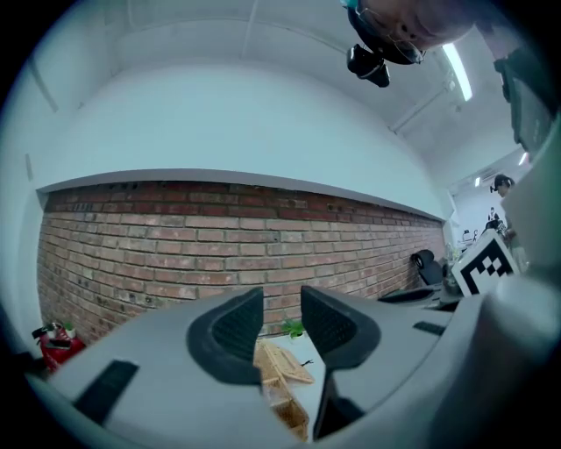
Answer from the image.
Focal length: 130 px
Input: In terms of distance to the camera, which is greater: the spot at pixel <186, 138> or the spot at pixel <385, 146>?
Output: The spot at pixel <385, 146>
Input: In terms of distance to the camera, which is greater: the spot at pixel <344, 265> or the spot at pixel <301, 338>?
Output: The spot at pixel <344, 265>
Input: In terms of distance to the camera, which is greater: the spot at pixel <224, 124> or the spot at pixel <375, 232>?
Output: The spot at pixel <375, 232>
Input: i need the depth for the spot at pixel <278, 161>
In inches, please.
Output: Approximately 20.8 inches
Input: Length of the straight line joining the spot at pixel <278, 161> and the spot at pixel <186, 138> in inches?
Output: Approximately 16.2 inches
